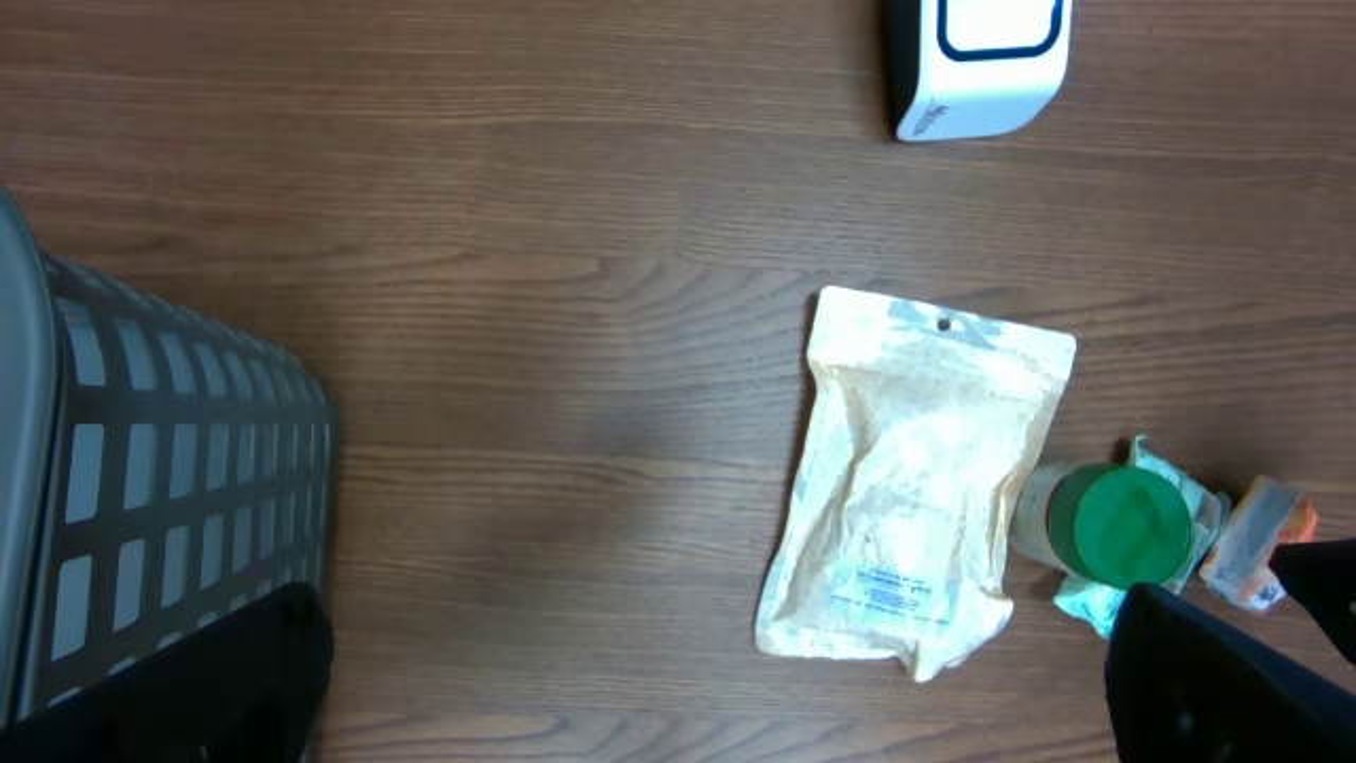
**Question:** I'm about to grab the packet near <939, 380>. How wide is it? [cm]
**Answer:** 13.0

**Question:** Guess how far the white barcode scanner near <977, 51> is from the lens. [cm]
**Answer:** 38.5

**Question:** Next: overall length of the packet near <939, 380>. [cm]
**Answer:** 21.7

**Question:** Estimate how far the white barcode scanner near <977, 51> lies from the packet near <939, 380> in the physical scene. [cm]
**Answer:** 18.8

